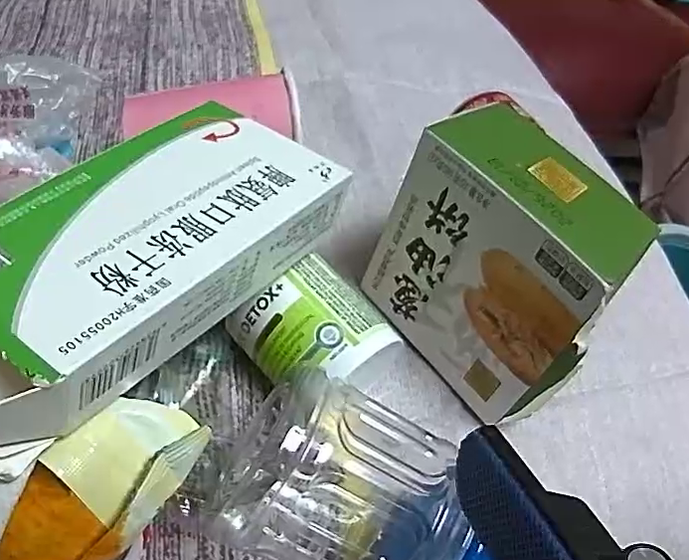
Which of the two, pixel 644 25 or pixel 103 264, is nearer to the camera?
pixel 103 264

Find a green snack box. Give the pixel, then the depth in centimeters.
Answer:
(513, 256), 22.5 centimeters

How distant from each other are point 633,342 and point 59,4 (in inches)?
19.10

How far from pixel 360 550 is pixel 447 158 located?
144 millimetres

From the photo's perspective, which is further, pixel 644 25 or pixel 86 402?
pixel 644 25

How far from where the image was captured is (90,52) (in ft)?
1.246

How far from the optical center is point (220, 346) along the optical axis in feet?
0.860

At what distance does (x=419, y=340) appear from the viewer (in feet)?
0.915

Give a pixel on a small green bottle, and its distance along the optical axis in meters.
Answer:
(304, 315), 0.228 meters

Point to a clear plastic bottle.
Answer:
[354,514]

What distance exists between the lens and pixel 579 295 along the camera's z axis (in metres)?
0.210

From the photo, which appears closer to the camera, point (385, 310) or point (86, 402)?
point (86, 402)

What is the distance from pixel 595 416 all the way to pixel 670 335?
0.098 meters

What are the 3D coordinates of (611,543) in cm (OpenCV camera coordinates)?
(4.3, 3.9, 8.1)

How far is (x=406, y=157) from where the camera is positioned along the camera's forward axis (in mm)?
378

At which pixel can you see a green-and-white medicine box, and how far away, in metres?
[125,256], 0.164 metres

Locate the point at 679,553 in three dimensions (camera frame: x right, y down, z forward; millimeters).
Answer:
(174, 132, 250)

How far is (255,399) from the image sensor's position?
0.251 metres

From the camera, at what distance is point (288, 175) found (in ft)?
0.710

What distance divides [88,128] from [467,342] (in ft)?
0.810

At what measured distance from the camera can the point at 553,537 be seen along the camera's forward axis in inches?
3.28

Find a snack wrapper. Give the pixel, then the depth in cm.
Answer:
(66,534), 14.8 cm
